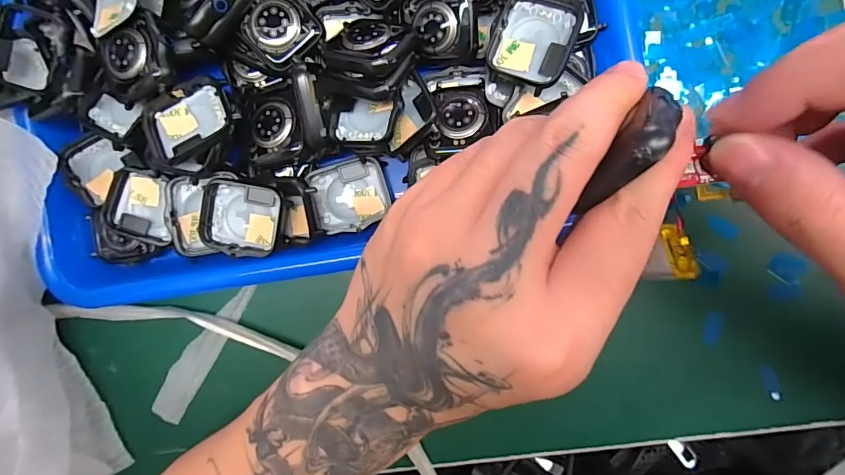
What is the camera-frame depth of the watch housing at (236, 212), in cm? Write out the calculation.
Edge pixels: (201, 217), (280, 217)
True size parallel to the image plane ≈ 4.2 cm
Apparent size = 280 − 201 = 79 px
Focal length ≈ 450 px
Depth = focal length × true size ÷ apparent size = 450 × 4.2 ÷ 79 = 23.9 cm
